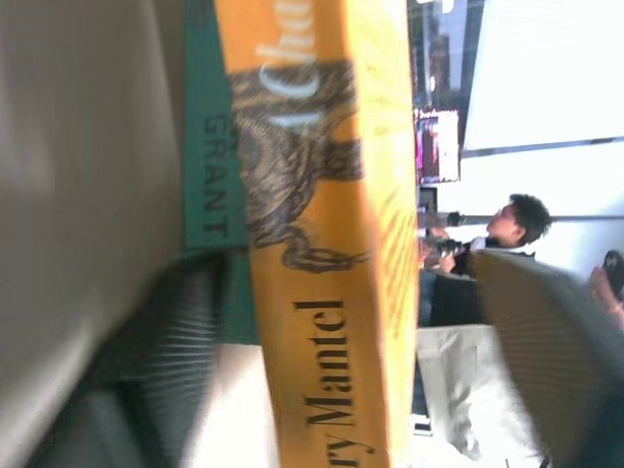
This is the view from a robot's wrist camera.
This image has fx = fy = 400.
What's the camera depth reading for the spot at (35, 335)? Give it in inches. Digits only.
3.2
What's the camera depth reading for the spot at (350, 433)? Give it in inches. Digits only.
3.4
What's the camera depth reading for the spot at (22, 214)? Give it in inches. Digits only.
3.2
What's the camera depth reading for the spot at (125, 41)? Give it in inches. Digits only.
4.1
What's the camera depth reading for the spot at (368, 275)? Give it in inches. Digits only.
3.0
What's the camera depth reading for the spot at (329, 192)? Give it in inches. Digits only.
2.8
